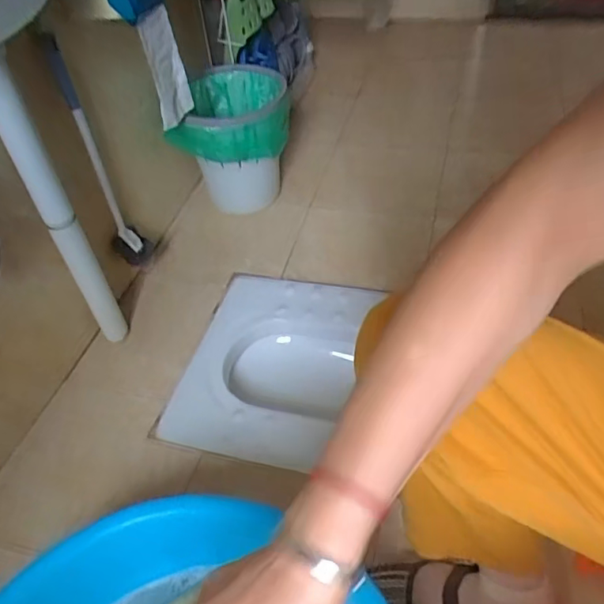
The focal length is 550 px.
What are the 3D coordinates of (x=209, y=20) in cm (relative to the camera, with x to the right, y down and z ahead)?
(-21.1, -64.5, 125.4)

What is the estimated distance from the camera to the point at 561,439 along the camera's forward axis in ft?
1.36

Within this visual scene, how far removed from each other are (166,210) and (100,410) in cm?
50.0

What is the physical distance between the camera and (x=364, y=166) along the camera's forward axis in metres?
1.59

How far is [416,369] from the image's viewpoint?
0.29 m

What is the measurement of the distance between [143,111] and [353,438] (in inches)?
36.70

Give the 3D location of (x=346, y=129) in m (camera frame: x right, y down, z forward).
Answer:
(0.126, -0.486, 1.543)

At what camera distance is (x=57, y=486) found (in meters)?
0.84

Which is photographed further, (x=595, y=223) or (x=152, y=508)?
(x=152, y=508)

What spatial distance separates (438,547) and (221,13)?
117.7 cm

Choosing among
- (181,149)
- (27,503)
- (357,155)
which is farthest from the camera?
(357,155)

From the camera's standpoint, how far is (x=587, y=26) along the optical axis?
213.1 cm

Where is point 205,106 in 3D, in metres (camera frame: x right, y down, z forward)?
(-0.228, -0.460, 1.289)

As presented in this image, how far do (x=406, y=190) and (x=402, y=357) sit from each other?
1.46 metres

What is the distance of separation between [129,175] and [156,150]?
0.08 m

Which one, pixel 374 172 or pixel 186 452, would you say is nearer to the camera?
pixel 186 452

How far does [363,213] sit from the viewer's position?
4.109 ft

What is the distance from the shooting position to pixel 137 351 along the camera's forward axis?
41.66 inches

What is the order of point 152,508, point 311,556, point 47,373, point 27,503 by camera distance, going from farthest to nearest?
point 47,373
point 27,503
point 152,508
point 311,556

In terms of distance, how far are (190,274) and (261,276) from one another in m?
0.15

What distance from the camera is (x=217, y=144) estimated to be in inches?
44.10

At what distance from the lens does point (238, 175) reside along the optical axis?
4.019 ft
